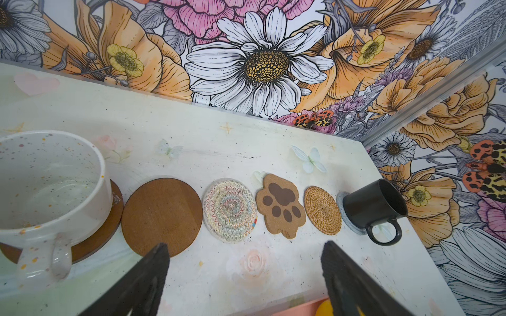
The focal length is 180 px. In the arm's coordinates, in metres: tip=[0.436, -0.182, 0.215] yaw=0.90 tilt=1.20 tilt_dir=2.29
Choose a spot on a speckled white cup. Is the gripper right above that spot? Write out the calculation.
Speckled white cup: at (49, 186)
Spot straight below the gripper: (180, 289)
Gap right in the picture ~ -0.180 m
Gap up in the picture ~ 0.090 m
Picture right, in the arm's axes = (cos(yaw), sin(yaw)) = (cos(0.90), sin(0.90)) = (0.622, 0.783)
Picture up, in the arm's axes = (-sin(yaw), cos(yaw)) = (-0.783, 0.622)
Move = gap right * picture right + gap up * picture up = -0.180 * (0.622, 0.783) + 0.090 * (-0.783, 0.622) = (-0.182, -0.085) m
Goal = tip + move = (0.436, -0.182) + (-0.182, -0.085) = (0.254, -0.267) m
Distance to move = sqrt((-0.182)**2 + (-0.085)**2) = 0.201 m
Lined up (within 0.02 m)? 0.201 >= 0.02, so no
